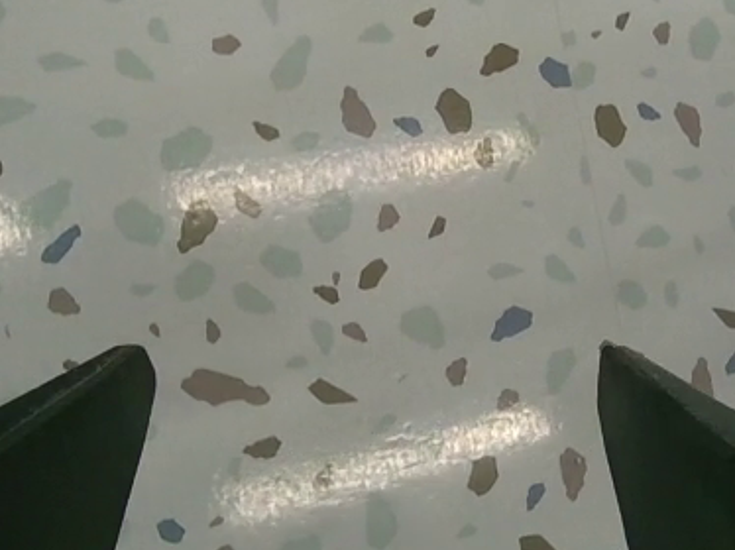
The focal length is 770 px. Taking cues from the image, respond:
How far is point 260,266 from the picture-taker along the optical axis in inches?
11.26

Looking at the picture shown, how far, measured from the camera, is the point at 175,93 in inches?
11.05

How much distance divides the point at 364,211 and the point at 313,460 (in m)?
0.095

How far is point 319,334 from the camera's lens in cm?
29.0

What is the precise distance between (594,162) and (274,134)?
0.444 feet

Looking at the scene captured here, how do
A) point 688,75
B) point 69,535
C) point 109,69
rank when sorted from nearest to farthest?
point 69,535, point 109,69, point 688,75

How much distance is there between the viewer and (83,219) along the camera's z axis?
0.272 meters

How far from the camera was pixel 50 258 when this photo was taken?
0.270 meters

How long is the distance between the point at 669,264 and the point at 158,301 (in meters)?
0.212

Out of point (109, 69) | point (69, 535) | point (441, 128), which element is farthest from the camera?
point (441, 128)

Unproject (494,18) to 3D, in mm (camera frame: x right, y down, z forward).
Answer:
(53, -106, 310)

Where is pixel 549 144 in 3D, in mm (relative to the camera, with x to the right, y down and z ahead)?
(76, -55, 314)

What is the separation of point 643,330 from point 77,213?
229 millimetres

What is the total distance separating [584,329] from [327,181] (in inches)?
4.83

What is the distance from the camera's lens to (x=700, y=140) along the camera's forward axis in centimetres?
33.2

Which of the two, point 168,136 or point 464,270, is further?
point 464,270

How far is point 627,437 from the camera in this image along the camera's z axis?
0.129m

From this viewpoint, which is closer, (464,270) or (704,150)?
(464,270)

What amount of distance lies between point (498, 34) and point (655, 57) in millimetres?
76

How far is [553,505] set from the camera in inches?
12.22

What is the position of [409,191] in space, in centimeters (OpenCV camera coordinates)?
(1.7, -3.3, 30.0)

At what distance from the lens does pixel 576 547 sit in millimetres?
312

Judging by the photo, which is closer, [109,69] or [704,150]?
[109,69]
